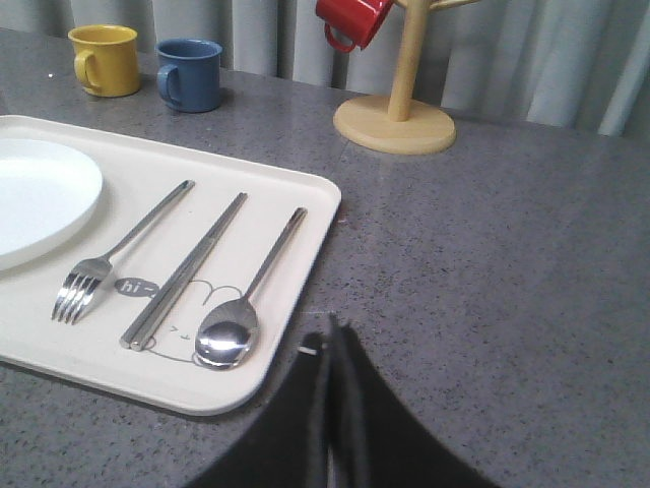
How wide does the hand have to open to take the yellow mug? approx. 7.2 centimeters
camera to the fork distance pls approx. 33.4 centimeters
